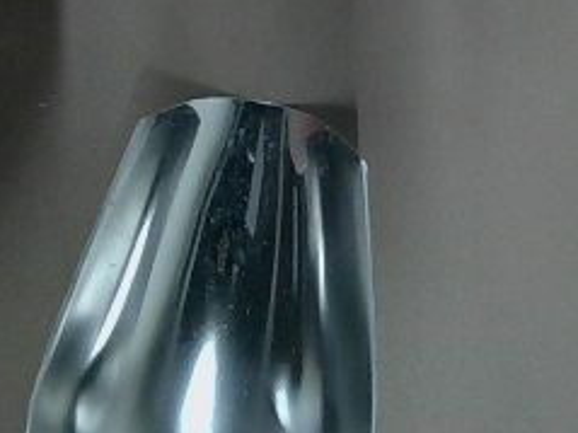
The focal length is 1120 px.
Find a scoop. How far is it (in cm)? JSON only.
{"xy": [197, 388], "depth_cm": 32.6}
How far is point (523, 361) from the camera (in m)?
0.359
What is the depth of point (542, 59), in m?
0.356
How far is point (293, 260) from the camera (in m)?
0.334
